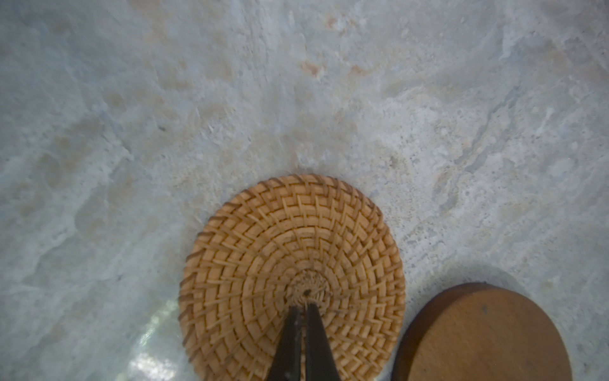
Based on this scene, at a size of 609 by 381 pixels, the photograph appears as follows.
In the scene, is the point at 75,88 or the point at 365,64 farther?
the point at 365,64

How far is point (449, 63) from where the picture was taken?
124 mm

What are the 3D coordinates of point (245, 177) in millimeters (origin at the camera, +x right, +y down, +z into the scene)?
(-25, -7, 98)

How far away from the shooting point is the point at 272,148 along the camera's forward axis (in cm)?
10.1

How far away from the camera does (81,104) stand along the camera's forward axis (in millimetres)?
87

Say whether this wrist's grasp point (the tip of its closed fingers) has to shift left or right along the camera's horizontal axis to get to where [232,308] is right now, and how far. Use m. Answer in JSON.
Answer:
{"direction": "left", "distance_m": 0.029}

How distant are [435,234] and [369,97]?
0.08 m

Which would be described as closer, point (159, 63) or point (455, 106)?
point (159, 63)

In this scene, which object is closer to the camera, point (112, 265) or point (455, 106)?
point (112, 265)

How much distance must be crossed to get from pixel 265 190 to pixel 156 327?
0.230ft

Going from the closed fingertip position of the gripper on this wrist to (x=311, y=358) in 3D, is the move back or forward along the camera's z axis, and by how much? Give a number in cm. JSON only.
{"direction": "back", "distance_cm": 2.9}

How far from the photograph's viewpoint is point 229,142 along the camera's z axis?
0.321 ft

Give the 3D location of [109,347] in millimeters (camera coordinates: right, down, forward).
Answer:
(-77, 58, 86)

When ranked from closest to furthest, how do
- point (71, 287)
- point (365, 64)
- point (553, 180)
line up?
point (71, 287), point (365, 64), point (553, 180)

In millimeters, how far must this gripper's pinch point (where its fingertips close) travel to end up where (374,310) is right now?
36

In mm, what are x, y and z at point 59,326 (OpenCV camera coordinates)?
(-94, 48, 83)

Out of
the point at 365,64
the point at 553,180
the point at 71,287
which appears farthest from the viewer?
the point at 553,180

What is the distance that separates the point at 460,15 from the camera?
0.417ft

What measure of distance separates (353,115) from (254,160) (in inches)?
2.19

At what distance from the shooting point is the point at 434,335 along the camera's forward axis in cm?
10.5

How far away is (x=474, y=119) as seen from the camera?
12.6cm

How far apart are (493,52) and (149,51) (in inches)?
7.45

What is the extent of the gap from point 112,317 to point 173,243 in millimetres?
35

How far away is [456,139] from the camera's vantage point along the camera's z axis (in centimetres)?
12.2

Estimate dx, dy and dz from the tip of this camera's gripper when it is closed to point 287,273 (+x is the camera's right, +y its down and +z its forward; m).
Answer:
(-0.006, -0.017, 0.000)

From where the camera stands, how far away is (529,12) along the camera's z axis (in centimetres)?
13.8
